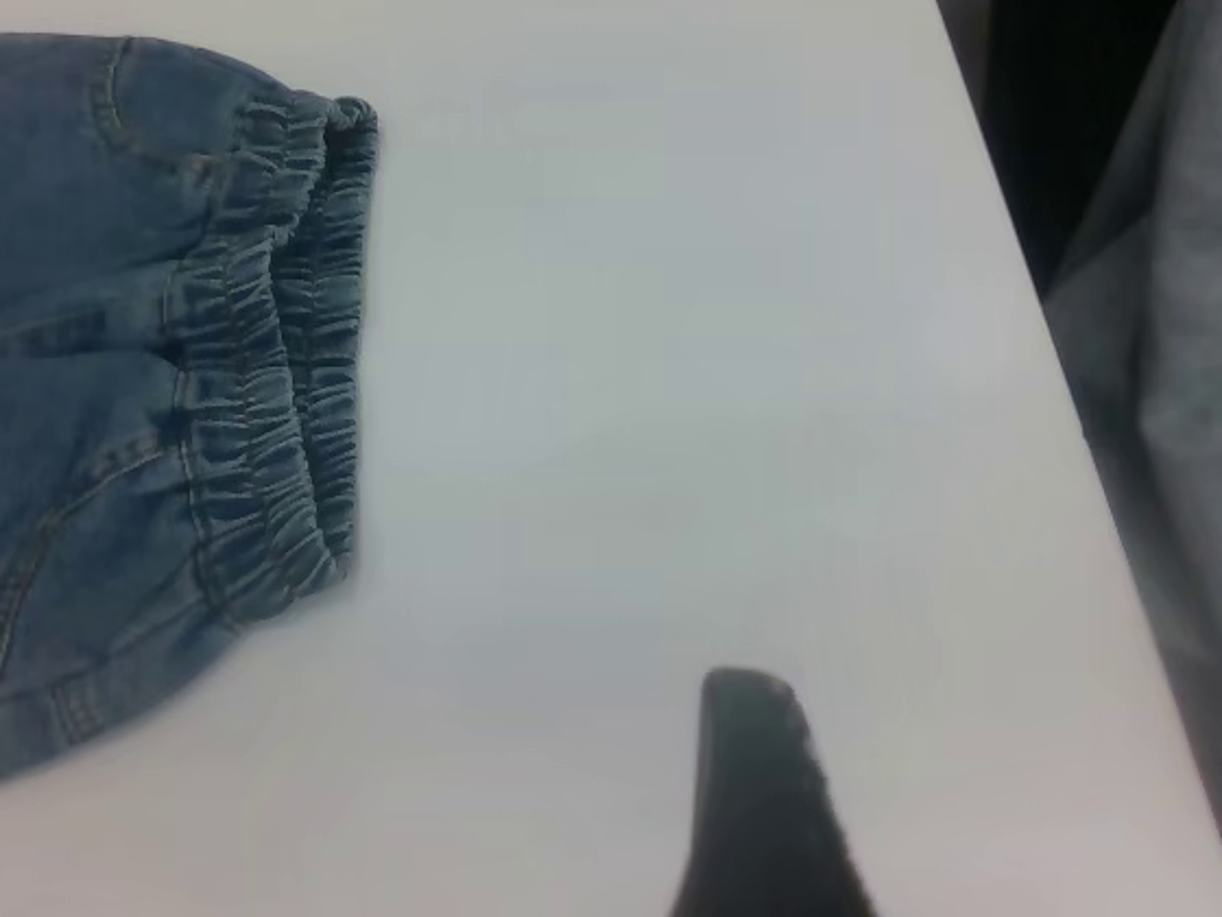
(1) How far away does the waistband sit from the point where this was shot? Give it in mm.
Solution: 496
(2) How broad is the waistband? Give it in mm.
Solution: 65
